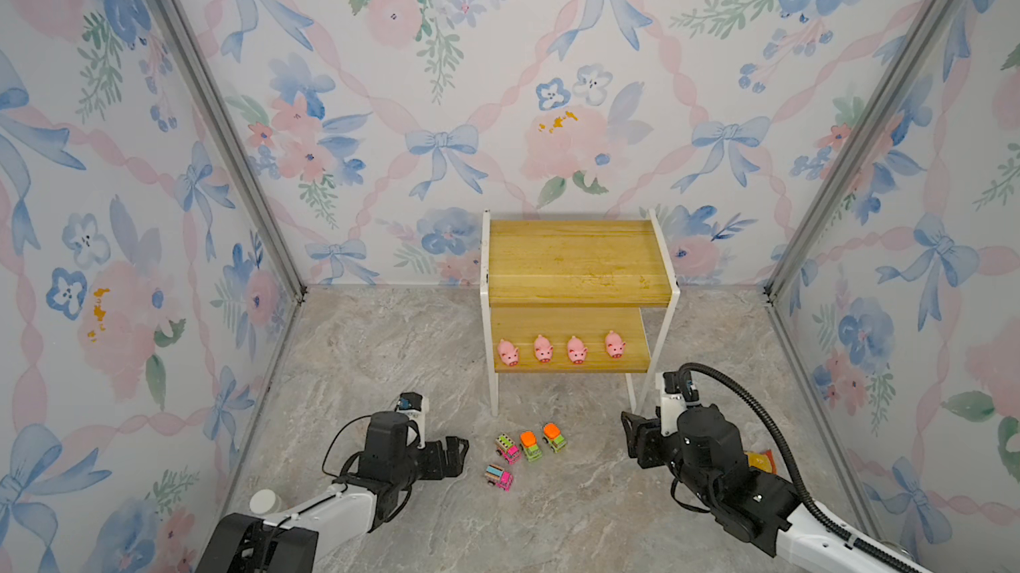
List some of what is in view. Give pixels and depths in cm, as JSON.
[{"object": "orange yellow toy truck", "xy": [552, 436], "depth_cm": 94.6}, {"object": "orange green toy truck", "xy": [528, 442], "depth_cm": 93.6}, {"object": "pink green toy truck", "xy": [506, 448], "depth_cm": 93.0}, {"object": "white wood two-tier shelf", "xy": [558, 295], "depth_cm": 76.2}]
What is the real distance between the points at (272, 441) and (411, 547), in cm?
35.5
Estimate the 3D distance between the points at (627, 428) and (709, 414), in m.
0.186
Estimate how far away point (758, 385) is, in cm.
105.3
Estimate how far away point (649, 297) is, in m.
0.755
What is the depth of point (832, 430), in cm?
103.8
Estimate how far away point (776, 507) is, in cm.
56.1
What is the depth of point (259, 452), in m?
0.961
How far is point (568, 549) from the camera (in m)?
0.846
